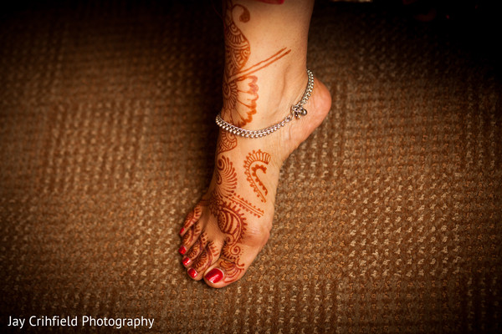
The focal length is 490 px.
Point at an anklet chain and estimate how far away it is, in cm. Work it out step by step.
Location: (277, 126)
Endpoints: (233, 134), (313, 88)
Span in the image = sqrt((313 - 233)^2 + (134 - 88)^2) = 92 px
Real span ≈ 9.0 cm
Distance from the camera = focal length * real span / span in the image = 490 * 9.0 / 92 = 47.9 cm
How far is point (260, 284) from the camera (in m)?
0.516
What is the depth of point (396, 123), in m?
0.552
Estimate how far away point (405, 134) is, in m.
0.547
